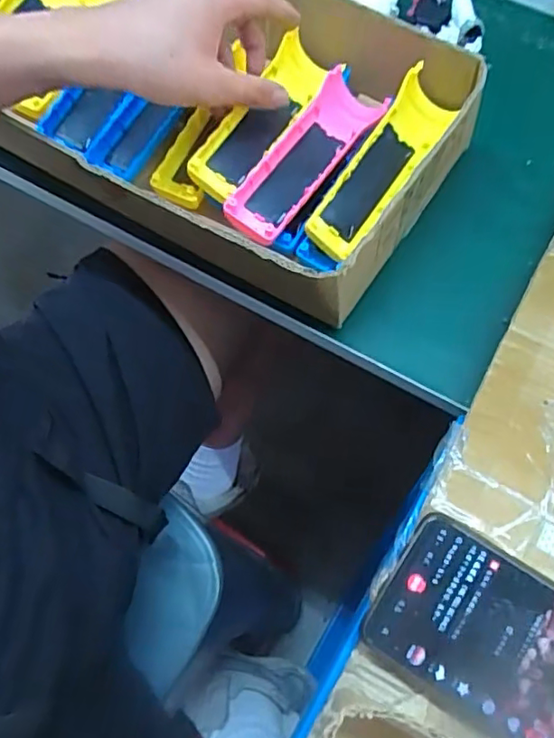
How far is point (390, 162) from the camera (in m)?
0.41
